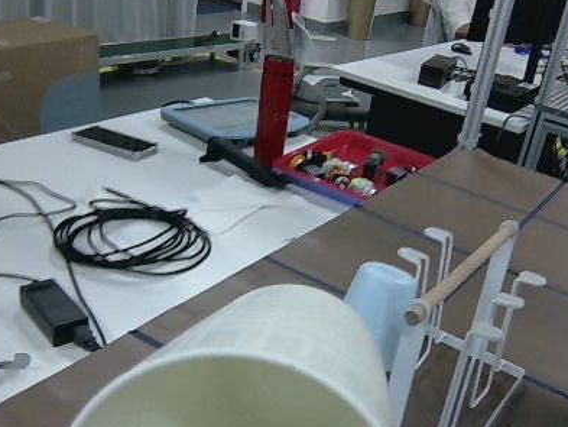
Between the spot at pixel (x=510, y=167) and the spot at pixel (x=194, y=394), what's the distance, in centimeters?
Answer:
~129.7 cm
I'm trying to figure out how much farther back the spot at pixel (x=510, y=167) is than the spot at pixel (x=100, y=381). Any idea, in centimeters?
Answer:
~71.3 cm
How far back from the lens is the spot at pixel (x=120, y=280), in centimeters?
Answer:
~98.3 cm
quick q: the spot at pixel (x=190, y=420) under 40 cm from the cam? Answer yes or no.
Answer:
yes
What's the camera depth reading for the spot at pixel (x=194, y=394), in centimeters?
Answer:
~20.5 cm
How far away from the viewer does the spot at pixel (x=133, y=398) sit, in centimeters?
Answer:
~18.1 cm
